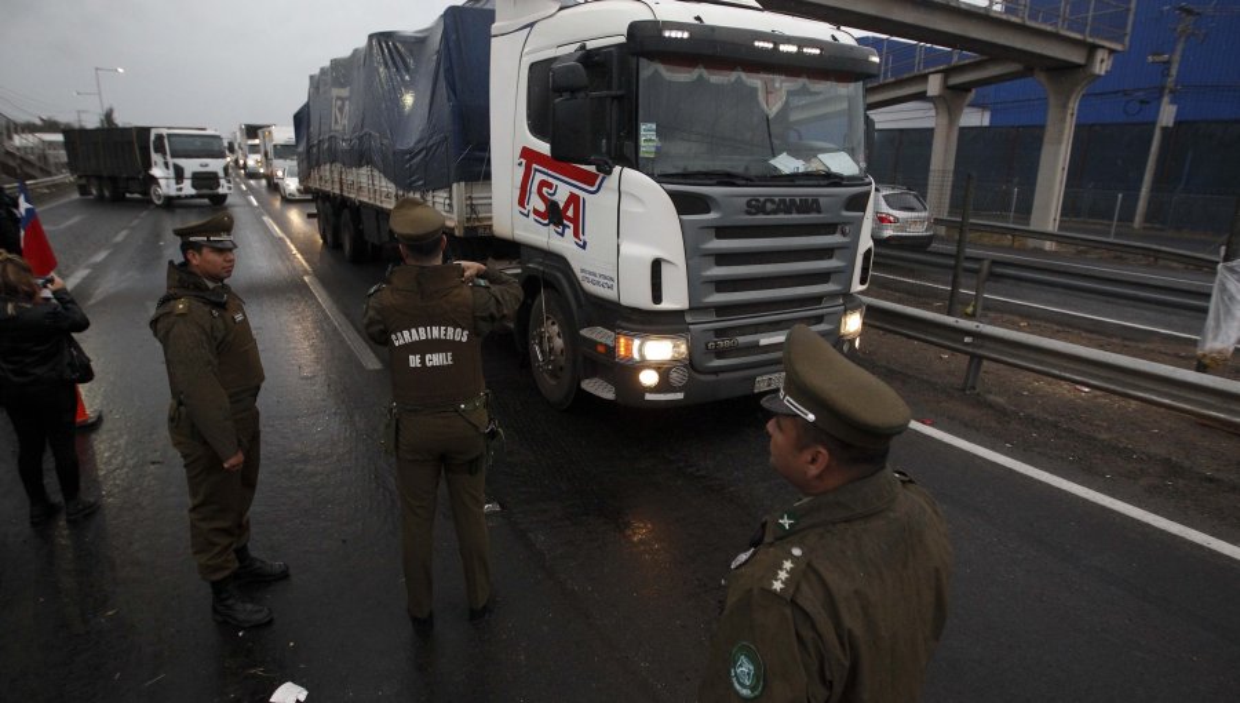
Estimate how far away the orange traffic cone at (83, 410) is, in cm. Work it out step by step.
Endpoints: (80, 386), (80, 430)
True size ≈ 35.8 cm
Size in pixels = 430 - 386 = 44 px
Focal length ≈ 690 px
Depth = focal length · true size / size in pixels = 690 · 35.8 / 44 = 561.4 cm
